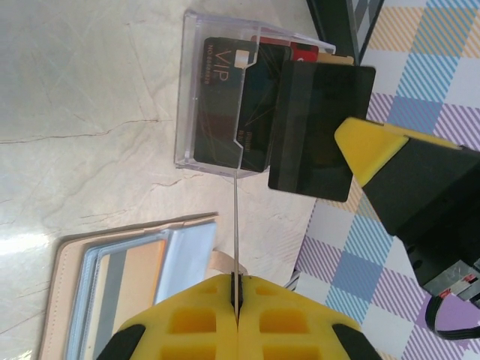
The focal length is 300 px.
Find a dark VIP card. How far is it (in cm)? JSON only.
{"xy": [262, 75], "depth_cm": 19.6}
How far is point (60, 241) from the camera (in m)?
0.162
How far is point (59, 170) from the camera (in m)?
0.149
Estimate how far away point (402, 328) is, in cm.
61.1
